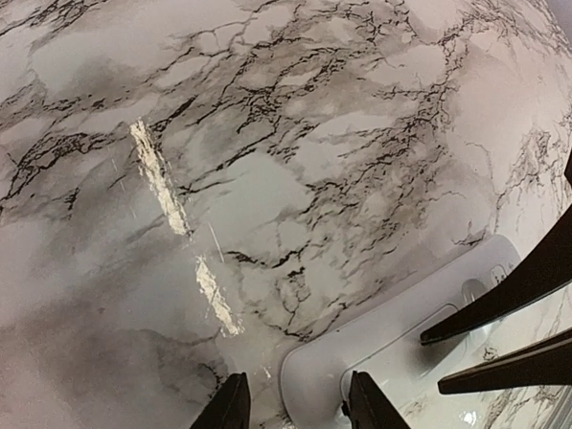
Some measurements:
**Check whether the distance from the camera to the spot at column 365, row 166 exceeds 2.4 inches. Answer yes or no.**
Yes

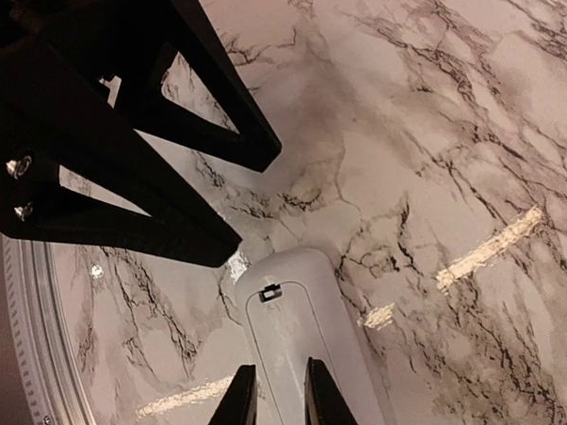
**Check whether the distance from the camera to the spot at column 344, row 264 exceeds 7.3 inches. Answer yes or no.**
No

